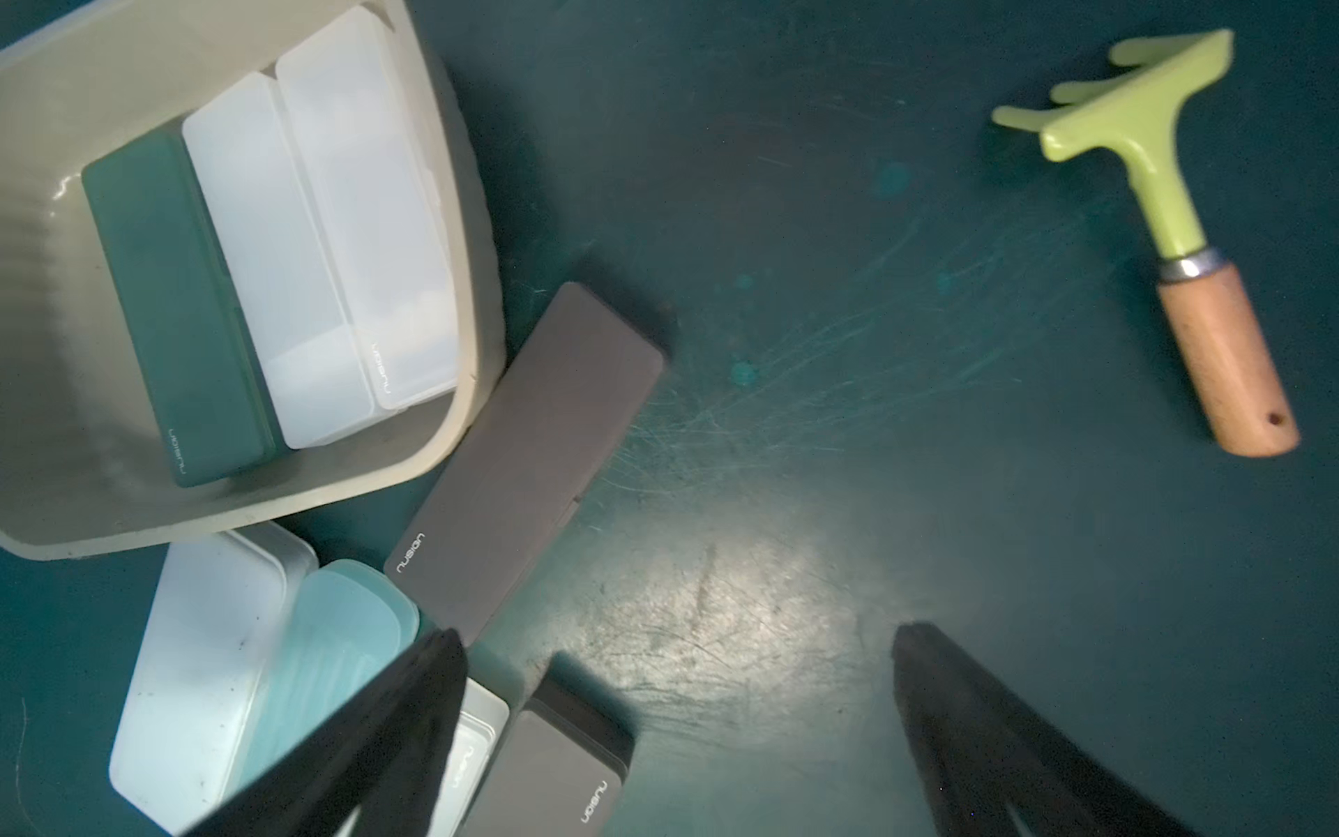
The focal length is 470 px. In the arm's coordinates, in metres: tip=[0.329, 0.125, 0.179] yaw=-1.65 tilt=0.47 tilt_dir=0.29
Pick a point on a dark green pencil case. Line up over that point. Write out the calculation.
Dark green pencil case: at (174, 312)
Spot straight below the gripper: (725, 492)
Offset right in the picture: about -0.329 m
Offset up in the picture: about 0.094 m
Picture right, in the arm's axes = (cos(yaw), sin(yaw)) = (cos(-1.65), sin(-1.65)) = (-0.079, -0.997)
Picture up, in the arm's axes = (-sin(yaw), cos(yaw)) = (0.997, -0.079)
Move = offset right * picture right + offset up * picture up = -0.329 * (-0.079, -0.997) + 0.094 * (0.997, -0.079) = (0.120, 0.321) m
Target = tip + move = (0.329, 0.125) + (0.120, 0.321) = (0.449, 0.446) m
Distance to move = sqrt(0.120^2 + 0.321^2) = 0.343 m
Lined up before the move (within 0.02 m)? 0.343 >= 0.02, so no
